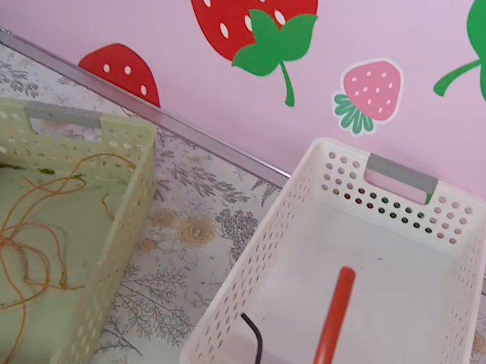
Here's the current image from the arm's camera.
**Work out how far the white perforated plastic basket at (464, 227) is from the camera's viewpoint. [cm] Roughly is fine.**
48 cm.

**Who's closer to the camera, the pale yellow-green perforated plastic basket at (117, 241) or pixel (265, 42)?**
The pale yellow-green perforated plastic basket at (117, 241).

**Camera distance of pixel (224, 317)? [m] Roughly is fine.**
0.40 m.

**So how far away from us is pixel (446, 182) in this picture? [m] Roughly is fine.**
0.48 m.

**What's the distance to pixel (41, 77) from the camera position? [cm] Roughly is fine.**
71 cm.

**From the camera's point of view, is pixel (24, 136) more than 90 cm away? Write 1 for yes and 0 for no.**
0

